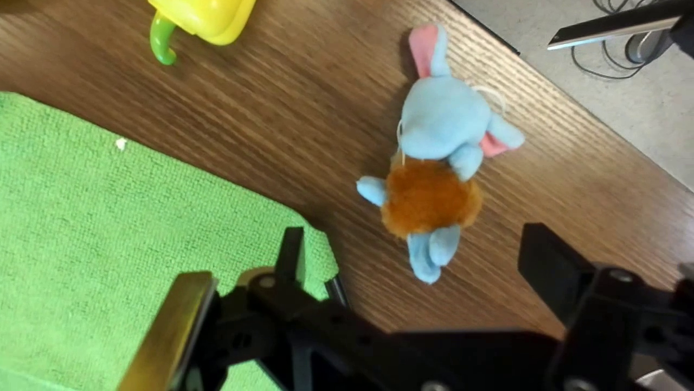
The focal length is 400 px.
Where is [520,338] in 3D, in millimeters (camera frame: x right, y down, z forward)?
(42, 35, 97)

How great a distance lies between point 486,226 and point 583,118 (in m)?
0.072

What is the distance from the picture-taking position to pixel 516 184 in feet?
0.683

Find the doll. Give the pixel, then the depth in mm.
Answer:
(434, 201), 168 mm

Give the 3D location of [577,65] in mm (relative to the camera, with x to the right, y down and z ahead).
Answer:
(522, -295, 899)

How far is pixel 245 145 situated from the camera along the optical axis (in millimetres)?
198

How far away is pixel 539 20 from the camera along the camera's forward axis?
87.4 centimetres

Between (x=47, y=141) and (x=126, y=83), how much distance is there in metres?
0.049

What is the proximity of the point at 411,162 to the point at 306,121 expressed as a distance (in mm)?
58

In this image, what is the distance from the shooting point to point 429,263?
0.171 meters

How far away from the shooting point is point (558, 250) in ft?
0.460

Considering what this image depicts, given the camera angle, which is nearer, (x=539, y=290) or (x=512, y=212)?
(x=539, y=290)

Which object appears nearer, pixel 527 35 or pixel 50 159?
pixel 50 159

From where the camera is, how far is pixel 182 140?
196 mm

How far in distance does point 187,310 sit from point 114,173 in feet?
0.435

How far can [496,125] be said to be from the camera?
17.5cm

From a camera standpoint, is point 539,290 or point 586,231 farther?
point 586,231

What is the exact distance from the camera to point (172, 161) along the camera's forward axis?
19.8 centimetres
